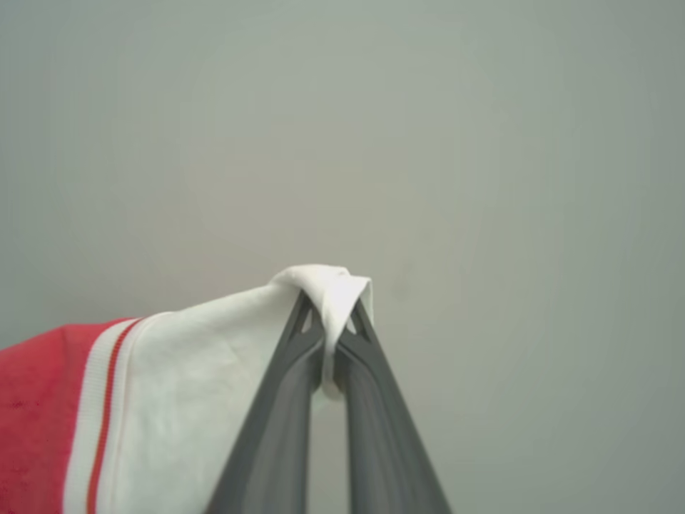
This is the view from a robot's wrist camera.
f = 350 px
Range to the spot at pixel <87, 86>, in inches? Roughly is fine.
14
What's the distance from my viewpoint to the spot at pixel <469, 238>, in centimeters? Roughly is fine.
34
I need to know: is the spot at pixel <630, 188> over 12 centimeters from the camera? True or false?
True
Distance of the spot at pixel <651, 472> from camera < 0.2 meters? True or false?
False
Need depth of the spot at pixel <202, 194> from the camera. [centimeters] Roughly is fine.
37
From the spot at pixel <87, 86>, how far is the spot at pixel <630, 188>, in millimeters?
528
